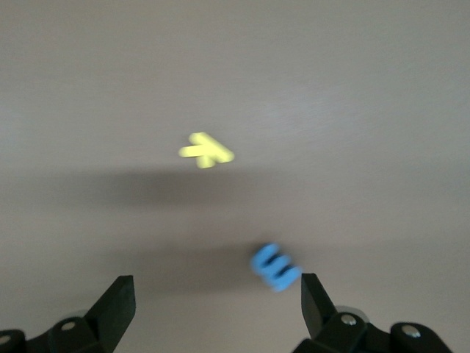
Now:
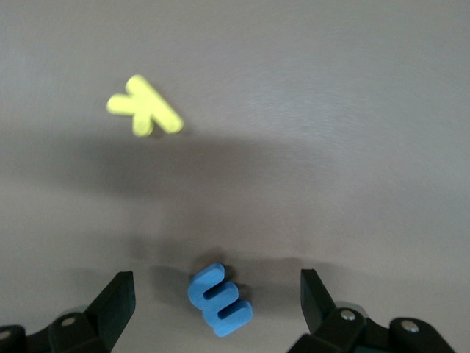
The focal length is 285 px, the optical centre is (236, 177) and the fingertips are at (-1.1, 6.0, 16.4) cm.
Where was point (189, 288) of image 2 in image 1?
[251, 261]
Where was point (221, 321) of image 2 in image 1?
[276, 282]
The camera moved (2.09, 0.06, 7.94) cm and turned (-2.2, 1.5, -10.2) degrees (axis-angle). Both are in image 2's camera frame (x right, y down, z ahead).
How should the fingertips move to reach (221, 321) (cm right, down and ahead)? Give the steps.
In image 1: (276, 282)
Lens distortion: small
Corrected for the turn = (276, 282) rotated by (2.2, -1.5, 10.2) degrees = (250, 274)
Parallax in y = 274 - 321 = -47 px
Pixels from centre = 274 - 177 = 97 px
Depth = (focal length * move down - pixels from centre * move ahead) / parallax = (285 * 0.06 - 97 * 7.94) / (-47) = (17.1 - 770.18) / (-47) = -753.08 / (-47) = 16.0 cm
Right of the camera = (x - centre x) * depth / focal length = (221 - 236) * 16.0 / 285 = -0.8 cm
Down from the camera = (y - centre y) * depth / focal length = (321 - 177) * 16.0 / 285 = 8.1 cm
From the fingertips = (right, down, depth) - fingertips = (-0.8, 8.1, 16.0) - (-1.1, 6.0, 16.4) = (0.3, 2.1, -0.4) cm
Is that point where the fingertips would close? no
